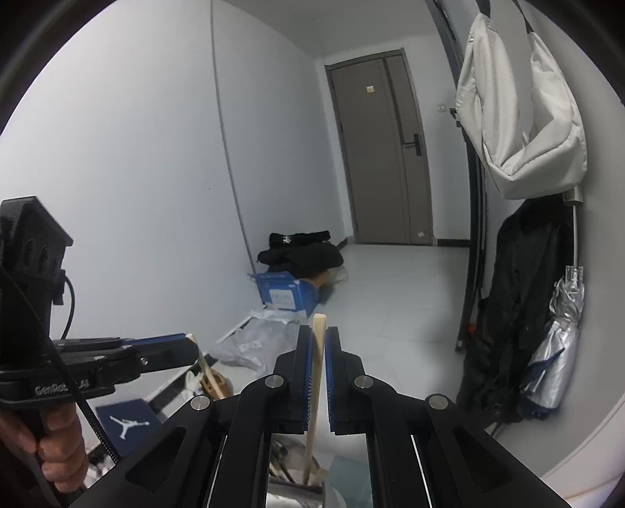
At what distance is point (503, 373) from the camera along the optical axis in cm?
27.6

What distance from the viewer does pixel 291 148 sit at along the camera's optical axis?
5.472 feet

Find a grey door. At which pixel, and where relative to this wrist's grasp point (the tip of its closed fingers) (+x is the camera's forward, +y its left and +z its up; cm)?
(385,156), offset (195.7, -63.1, 113.0)

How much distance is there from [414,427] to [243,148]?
1498 mm

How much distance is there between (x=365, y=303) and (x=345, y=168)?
149.8cm

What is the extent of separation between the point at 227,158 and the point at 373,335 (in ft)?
4.045

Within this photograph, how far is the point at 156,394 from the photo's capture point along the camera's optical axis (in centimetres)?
80.6

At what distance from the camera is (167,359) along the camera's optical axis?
12.0cm

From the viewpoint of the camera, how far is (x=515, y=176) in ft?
0.656

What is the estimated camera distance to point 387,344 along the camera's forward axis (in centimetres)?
109.3

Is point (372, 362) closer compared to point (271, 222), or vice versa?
point (372, 362)

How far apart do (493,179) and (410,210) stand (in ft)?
6.950

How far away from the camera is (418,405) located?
0.071 m

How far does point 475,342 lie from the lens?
316 millimetres

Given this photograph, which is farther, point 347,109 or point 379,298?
point 347,109

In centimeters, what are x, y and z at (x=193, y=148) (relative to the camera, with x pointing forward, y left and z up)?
(95.3, 62.1, 59.8)

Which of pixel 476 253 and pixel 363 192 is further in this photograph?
pixel 363 192

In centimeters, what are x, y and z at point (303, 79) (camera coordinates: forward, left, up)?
(170.5, 15.3, 176.2)
